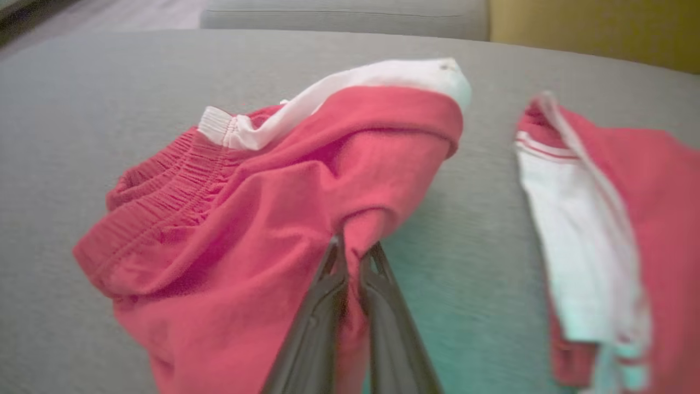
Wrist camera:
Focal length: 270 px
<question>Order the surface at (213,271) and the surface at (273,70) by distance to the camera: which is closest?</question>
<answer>surface at (213,271)</answer>
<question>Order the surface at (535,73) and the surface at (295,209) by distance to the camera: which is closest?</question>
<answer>surface at (295,209)</answer>
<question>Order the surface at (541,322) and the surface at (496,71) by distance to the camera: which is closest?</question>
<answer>surface at (541,322)</answer>
